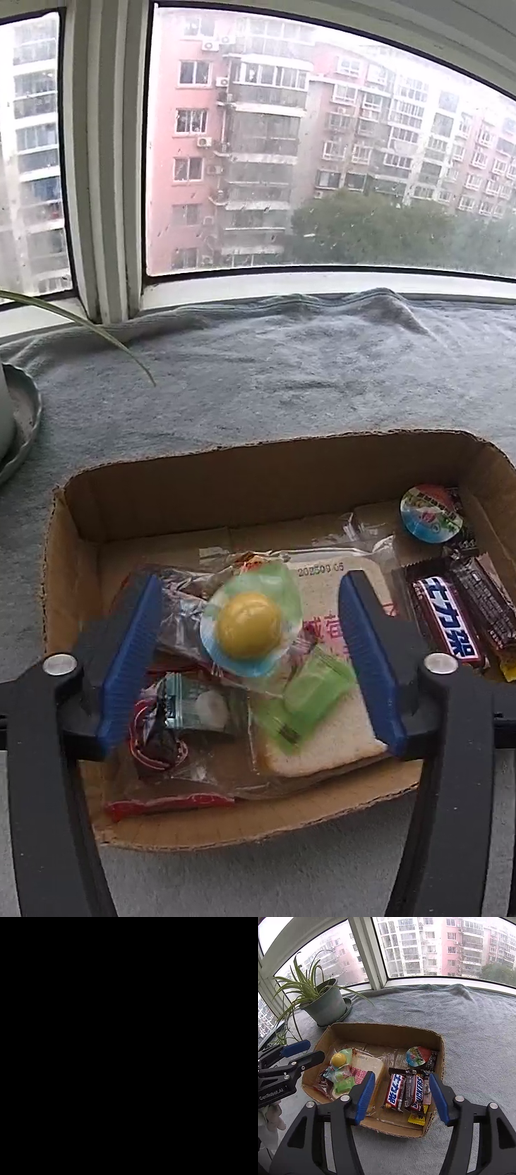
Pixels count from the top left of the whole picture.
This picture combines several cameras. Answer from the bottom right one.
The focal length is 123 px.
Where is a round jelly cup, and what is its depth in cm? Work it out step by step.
Position in the image: (417, 1056)
Edge pixels: (405, 1057), (430, 1056)
Size in pixels = √((430 − 405)² + (1057 − 1056)²) = 25 px
Actual size ≈ 4.6 cm
Distance = focal length × actual size / size in pixels = 123 × 4.6 / 25 = 22.6 cm
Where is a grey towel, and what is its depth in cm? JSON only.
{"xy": [490, 1041], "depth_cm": 23.7}
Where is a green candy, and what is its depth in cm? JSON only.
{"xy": [343, 1085], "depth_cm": 19.3}
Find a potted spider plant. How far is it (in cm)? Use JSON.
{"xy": [324, 1005], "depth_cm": 29.3}
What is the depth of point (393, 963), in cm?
37.0
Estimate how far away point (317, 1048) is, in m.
0.24
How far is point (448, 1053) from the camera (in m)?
0.24
